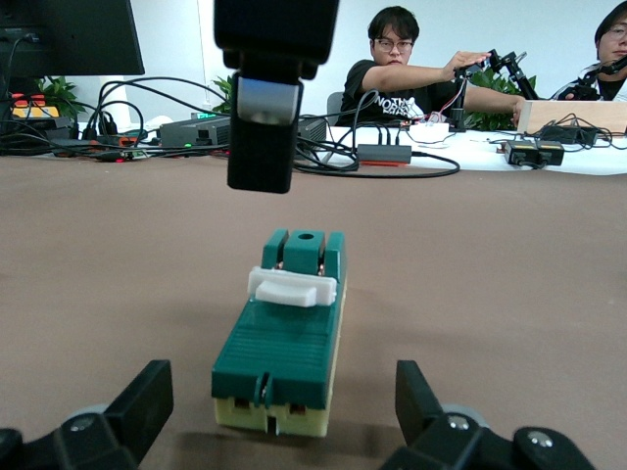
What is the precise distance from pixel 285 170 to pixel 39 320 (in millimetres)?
175

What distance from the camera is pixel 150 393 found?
13.0 centimetres

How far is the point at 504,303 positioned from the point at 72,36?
0.93 meters

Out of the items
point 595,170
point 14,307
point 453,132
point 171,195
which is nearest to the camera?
point 14,307

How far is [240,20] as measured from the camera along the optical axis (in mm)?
121

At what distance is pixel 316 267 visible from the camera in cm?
19.6

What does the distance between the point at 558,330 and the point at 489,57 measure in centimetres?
134.7

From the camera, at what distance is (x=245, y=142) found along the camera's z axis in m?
0.15

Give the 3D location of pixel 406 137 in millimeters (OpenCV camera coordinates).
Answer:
(237, -269, 1003)

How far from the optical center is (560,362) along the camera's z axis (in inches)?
7.32

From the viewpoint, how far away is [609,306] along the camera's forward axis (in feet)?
0.76

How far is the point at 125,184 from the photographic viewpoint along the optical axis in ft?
1.69

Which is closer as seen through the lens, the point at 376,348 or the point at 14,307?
the point at 376,348

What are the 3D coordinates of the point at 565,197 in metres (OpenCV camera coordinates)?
(0.306, -0.052, 0.462)

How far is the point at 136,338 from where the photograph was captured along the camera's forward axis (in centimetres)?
20.4

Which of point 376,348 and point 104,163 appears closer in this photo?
point 376,348

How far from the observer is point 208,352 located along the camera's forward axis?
0.636 ft

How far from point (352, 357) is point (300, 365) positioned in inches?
2.19

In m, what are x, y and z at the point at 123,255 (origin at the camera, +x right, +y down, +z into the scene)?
(-0.155, 0.013, 0.304)

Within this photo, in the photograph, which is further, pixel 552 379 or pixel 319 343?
pixel 552 379

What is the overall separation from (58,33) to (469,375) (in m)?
0.96

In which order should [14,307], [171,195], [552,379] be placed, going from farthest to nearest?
[171,195] > [14,307] > [552,379]
